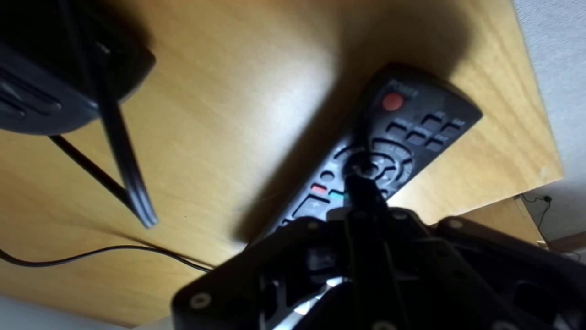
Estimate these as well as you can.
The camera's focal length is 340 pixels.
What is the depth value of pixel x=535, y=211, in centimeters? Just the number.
151.7

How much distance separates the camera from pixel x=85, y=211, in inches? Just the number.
9.1

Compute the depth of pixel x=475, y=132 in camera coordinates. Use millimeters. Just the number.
178

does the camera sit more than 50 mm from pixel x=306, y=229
yes

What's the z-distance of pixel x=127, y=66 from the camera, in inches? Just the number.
5.0

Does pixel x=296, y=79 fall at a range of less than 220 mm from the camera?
yes

